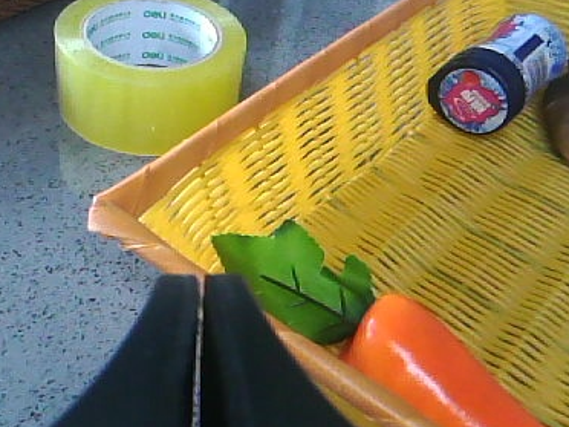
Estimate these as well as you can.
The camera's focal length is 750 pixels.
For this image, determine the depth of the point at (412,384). 26.7 cm
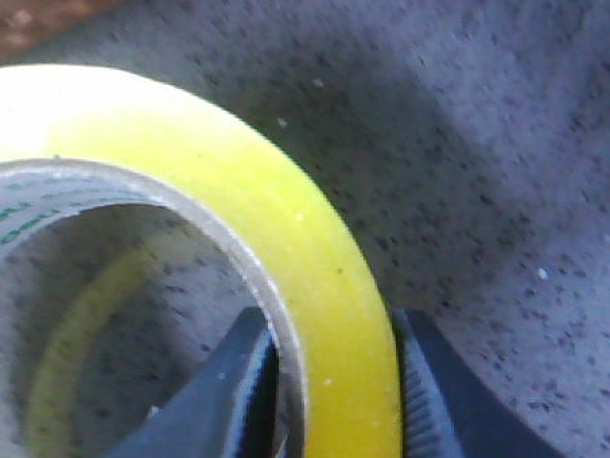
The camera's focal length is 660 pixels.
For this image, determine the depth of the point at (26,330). 19.1 cm
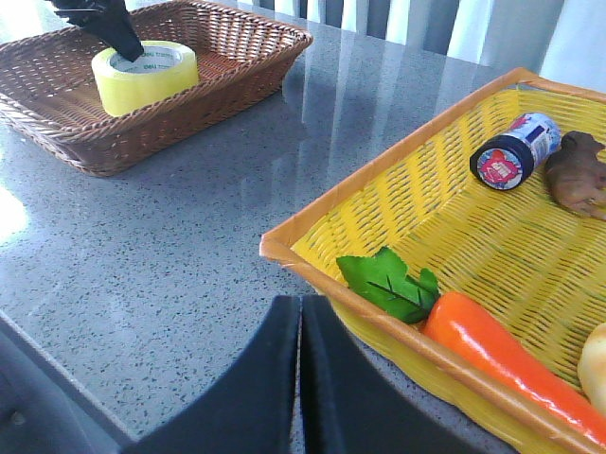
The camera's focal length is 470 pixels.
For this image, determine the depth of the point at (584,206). 40.8 cm
